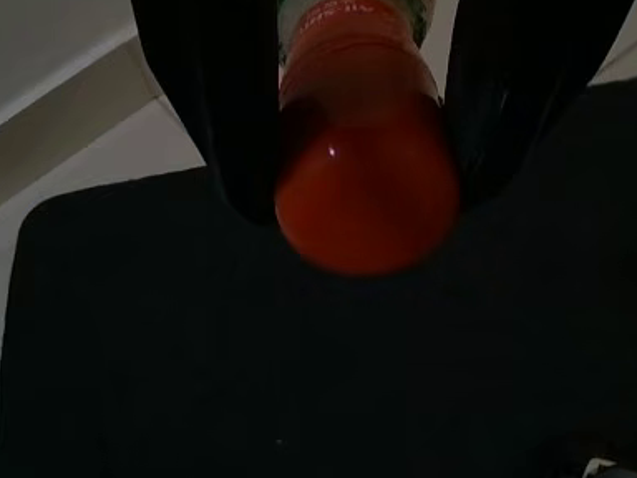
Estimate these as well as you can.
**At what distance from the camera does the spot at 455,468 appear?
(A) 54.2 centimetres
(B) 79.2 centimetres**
(A) 54.2 centimetres

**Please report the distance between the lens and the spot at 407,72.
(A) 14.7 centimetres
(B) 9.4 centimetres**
(B) 9.4 centimetres

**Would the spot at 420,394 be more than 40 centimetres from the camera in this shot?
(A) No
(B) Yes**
(B) Yes

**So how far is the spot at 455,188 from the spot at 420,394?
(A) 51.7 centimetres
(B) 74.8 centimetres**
(A) 51.7 centimetres

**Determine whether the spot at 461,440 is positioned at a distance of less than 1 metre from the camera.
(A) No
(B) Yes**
(B) Yes

